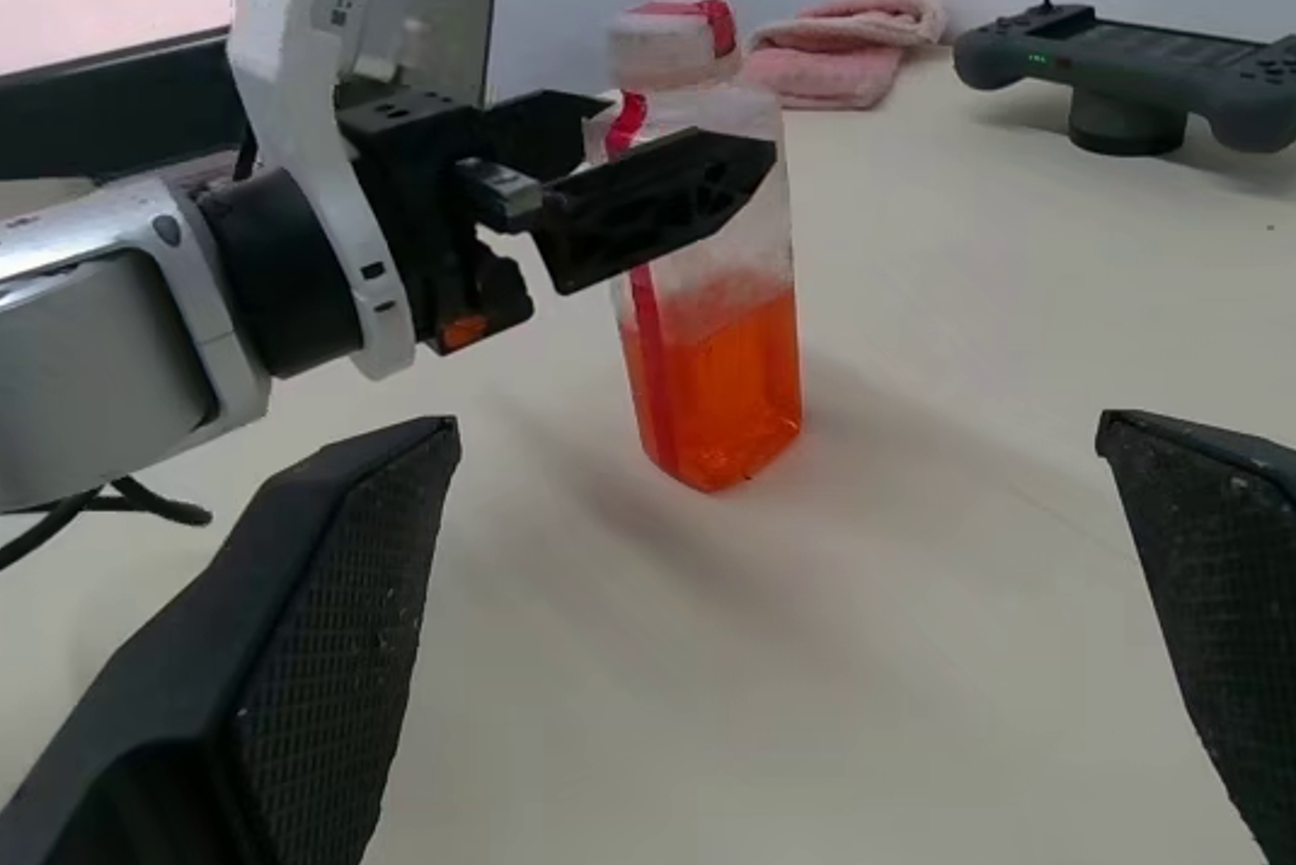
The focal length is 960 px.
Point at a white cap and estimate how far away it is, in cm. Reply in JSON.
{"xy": [667, 42], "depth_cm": 28.5}
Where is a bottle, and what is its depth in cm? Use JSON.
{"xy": [706, 318], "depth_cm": 31.8}
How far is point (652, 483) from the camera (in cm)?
34.5
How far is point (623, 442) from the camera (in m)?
0.369
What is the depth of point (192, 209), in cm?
21.9
